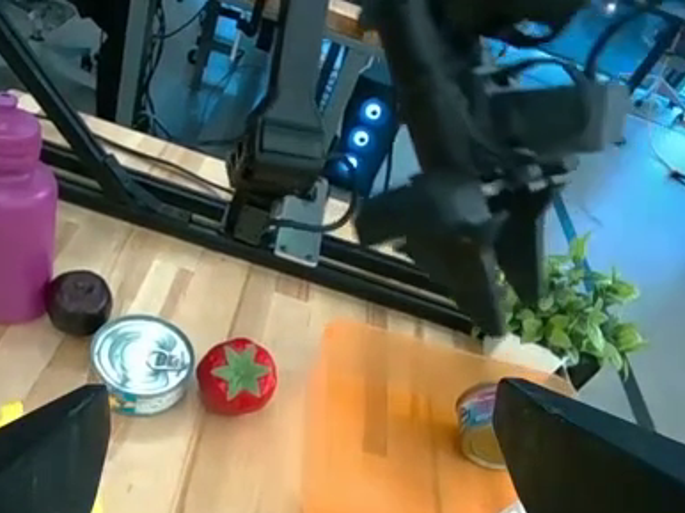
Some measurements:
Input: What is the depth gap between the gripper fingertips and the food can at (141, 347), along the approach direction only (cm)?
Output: 34.7 cm
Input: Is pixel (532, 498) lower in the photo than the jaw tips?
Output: yes
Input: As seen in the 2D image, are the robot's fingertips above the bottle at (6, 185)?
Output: no
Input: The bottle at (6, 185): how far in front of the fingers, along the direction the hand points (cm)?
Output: 32.5 cm
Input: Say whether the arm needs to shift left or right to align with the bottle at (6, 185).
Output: left
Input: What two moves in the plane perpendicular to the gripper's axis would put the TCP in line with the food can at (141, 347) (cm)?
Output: 11.2 cm to the left and 13.9 cm down
